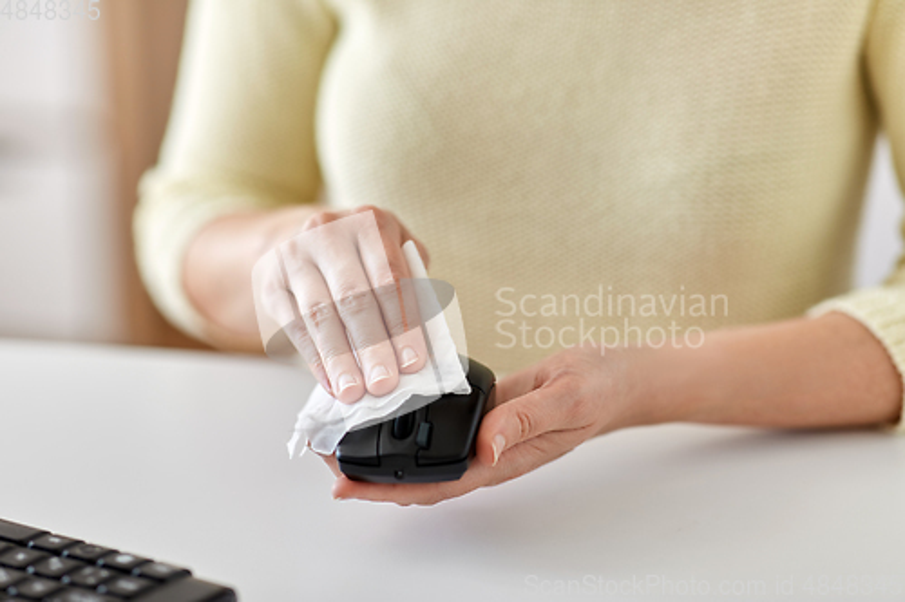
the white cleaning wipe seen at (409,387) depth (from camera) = 19 inches
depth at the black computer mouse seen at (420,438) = 19 inches
